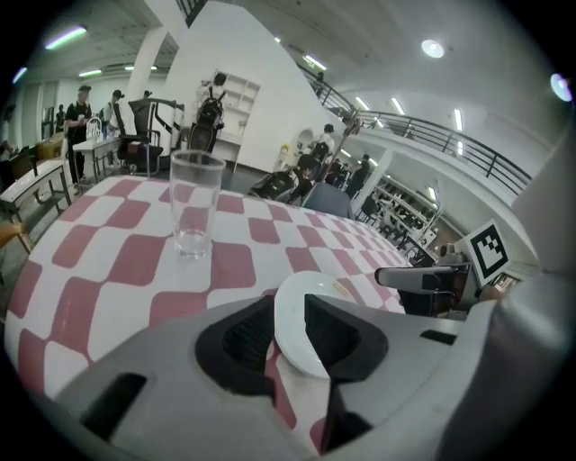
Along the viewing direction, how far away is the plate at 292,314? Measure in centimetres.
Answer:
16.4 centimetres.
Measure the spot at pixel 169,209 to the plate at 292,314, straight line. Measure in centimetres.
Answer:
28.7 centimetres.
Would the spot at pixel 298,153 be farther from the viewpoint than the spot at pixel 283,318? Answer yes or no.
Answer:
Yes.
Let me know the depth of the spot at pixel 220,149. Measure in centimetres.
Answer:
269.8 centimetres.
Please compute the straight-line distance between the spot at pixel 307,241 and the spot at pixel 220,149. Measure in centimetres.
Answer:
343.0 centimetres.
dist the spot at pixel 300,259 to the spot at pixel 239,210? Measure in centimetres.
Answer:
18.3 centimetres.
